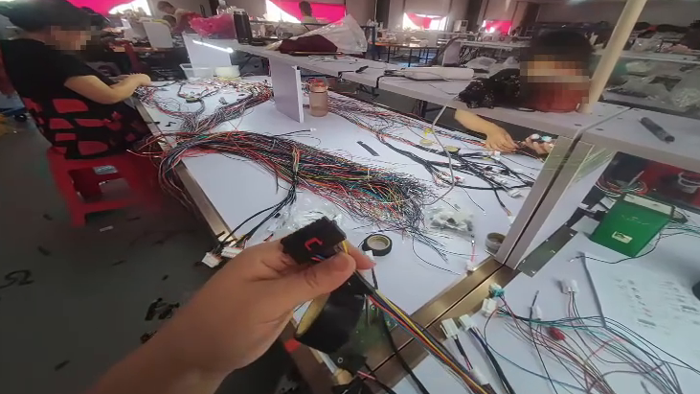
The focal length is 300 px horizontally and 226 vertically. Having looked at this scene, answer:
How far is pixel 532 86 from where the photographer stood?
40.3 cm

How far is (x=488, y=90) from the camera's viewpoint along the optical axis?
16.04 inches

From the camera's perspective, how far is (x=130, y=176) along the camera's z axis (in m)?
1.739

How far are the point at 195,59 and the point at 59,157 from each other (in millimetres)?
1026

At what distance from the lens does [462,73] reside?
601mm

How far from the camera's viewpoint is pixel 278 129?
115.4 cm

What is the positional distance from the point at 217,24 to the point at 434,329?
5.534ft

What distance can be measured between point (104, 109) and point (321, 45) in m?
1.139

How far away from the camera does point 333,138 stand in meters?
1.077

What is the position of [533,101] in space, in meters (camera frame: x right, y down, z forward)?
(0.279, -0.191, 0.408)

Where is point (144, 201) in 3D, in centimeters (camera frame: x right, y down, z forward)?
(-114.9, 1.0, 186.8)

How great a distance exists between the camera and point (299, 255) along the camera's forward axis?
0.665 feet

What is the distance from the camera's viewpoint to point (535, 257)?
0.599 metres

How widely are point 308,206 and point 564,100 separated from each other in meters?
0.522

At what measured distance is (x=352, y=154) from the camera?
95.0 centimetres

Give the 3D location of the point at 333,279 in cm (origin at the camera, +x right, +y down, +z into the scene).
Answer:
(-0.8, 6.3, 19.6)
